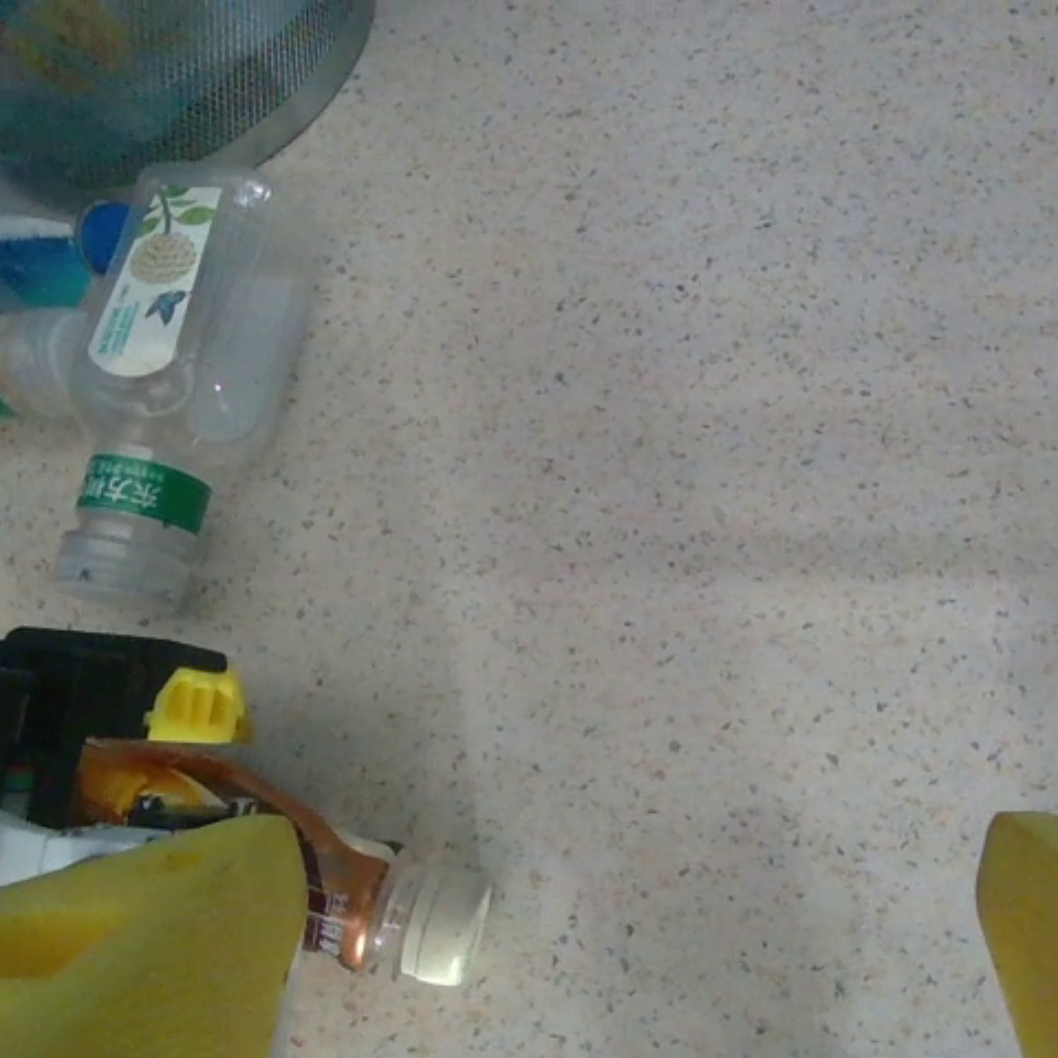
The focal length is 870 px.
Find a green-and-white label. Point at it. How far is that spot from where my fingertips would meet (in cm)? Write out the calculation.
Where the fingertips would meet: at (639, 858), depth ≈ 9.3 cm
Green-and-white label: at (131, 486), depth ≈ 28.8 cm
Ahead = object depth - fingertip depth = 28.8 - 9.3 = 19.5 cm
Right of the fingertips ≈ -16.8 cm
Down from the fingertips ≈ -5.2 cm
Straight-line distance = √(ahead² + right² + down²) = √(19.5² + (-16.8)² + (-5.2)²) = 26.3 cm
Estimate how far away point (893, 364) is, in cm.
31.4
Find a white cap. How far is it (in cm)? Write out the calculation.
Pixel: (455, 898)
Opposite edges: (410, 914), (479, 937)
Apparent size = √((479 - 410)² + (937 - 914)²) = 73 px
True size ≈ 2.1 cm
Depth = focal length × true size / apparent size = 870 × 2.1 / 73 = 25.0 cm
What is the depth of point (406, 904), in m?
0.245
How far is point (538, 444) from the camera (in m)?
0.323
